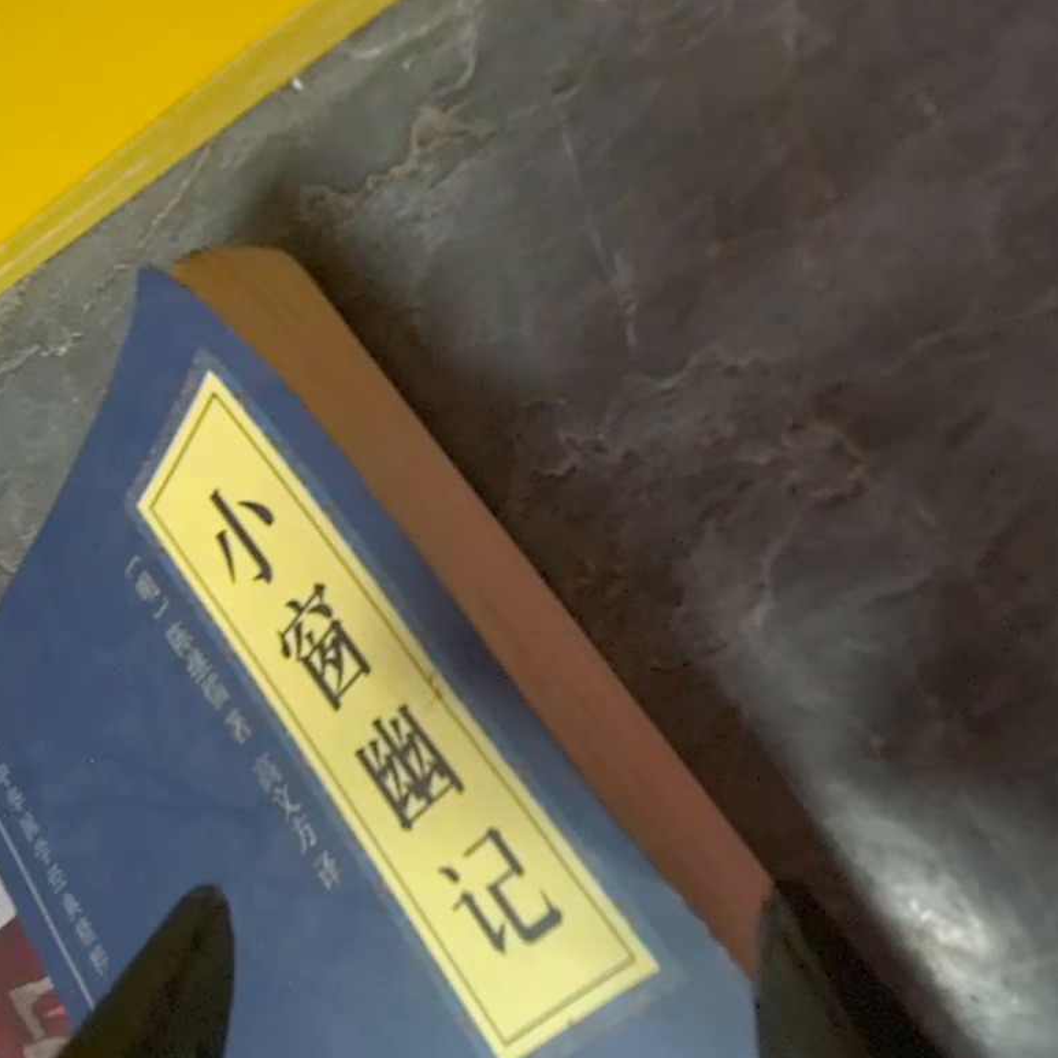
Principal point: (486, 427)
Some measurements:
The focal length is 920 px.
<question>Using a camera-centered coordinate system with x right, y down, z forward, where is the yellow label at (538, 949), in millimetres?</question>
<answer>[7, 62, 116]</answer>
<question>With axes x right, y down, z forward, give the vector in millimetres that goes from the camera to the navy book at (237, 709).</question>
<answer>[-37, 41, 140]</answer>
